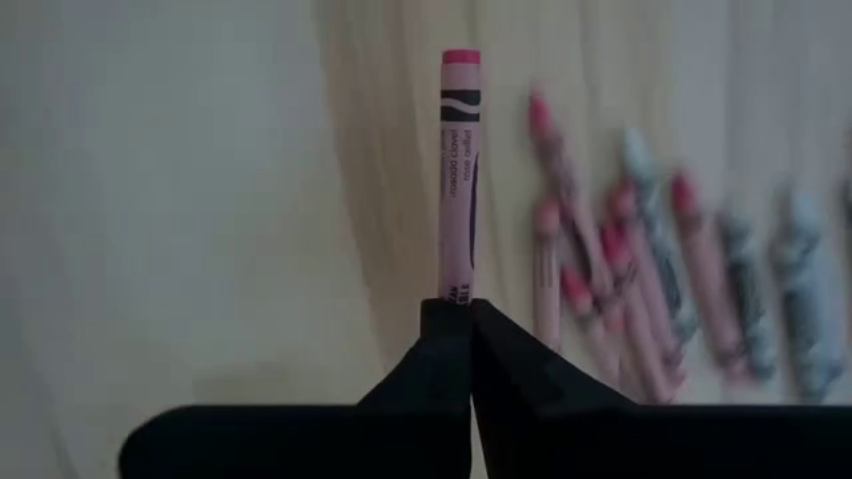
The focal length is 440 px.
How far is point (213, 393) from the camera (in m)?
0.155
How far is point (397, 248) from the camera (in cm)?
15.5
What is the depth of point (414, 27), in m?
0.143
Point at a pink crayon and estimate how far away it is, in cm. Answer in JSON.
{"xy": [459, 65], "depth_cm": 9.0}
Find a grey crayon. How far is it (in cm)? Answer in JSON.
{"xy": [738, 237], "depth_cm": 17.1}
